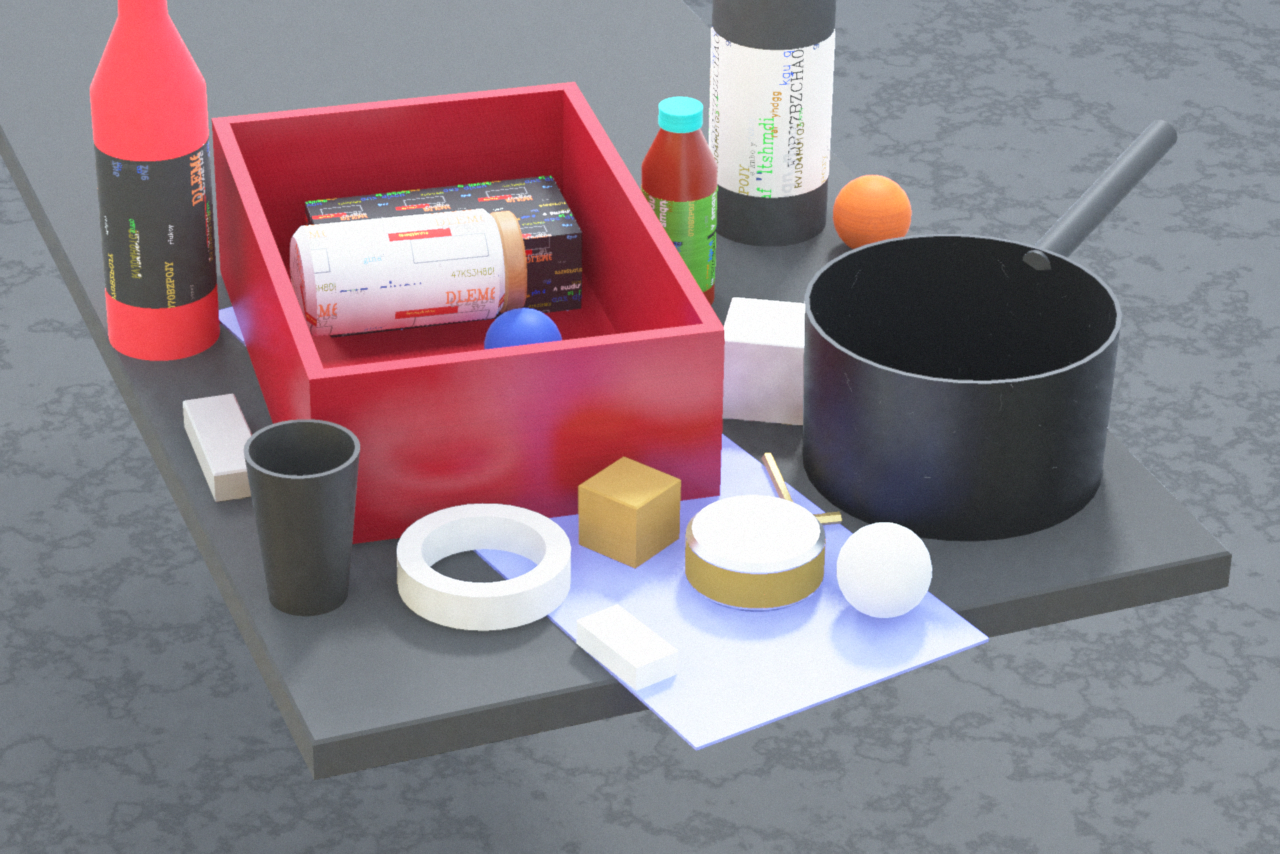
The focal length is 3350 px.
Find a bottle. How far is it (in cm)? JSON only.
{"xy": [684, 187], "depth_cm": 229.1}
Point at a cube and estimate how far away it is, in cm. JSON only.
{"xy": [629, 512], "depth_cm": 203.4}
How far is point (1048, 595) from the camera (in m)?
2.04
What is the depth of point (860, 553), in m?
1.98
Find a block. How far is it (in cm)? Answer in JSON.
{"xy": [627, 647], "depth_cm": 194.9}
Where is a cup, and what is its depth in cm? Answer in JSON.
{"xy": [304, 511], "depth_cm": 196.0}
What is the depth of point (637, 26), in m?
2.78
